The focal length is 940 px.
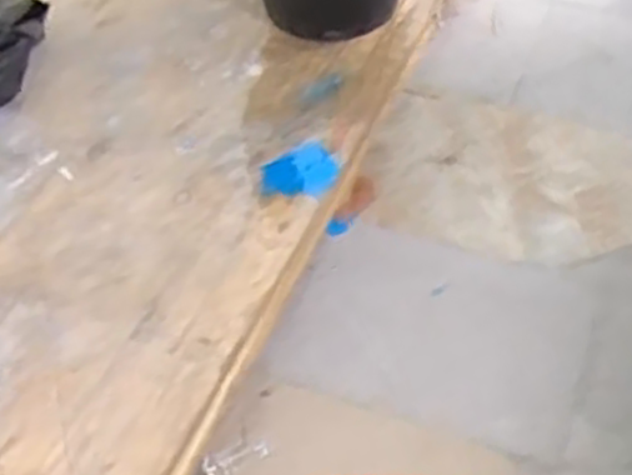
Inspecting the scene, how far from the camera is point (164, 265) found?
1.25 meters

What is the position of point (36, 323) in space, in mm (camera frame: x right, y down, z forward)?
(-347, 105, 1210)

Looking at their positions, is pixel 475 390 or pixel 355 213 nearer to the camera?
pixel 475 390

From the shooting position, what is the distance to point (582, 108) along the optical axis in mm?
1550

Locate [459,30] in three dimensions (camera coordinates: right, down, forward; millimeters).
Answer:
(260, -376, 1668)

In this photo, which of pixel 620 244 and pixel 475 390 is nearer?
pixel 475 390

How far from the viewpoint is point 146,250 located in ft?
4.18

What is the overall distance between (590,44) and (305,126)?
617 mm

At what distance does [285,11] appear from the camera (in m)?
1.47

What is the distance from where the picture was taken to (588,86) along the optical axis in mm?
1597

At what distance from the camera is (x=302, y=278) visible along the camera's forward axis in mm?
1331

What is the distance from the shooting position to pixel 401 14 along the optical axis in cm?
154.0

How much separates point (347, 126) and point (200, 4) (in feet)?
1.37

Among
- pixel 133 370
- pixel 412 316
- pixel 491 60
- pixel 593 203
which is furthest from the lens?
pixel 491 60

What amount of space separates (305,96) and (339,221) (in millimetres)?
226

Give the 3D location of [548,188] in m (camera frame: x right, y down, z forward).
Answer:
(0.362, -0.077, 1.427)

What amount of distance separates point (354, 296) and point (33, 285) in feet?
1.39

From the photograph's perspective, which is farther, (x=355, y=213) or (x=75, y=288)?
(x=355, y=213)

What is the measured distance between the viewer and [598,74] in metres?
1.64

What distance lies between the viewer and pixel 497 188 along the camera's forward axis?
1.44 metres

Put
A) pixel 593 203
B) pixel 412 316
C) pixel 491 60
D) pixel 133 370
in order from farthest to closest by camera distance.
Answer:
pixel 491 60 > pixel 593 203 > pixel 412 316 > pixel 133 370

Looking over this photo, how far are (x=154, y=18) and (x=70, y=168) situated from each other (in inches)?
14.55

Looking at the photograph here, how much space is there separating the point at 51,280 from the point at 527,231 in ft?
2.21
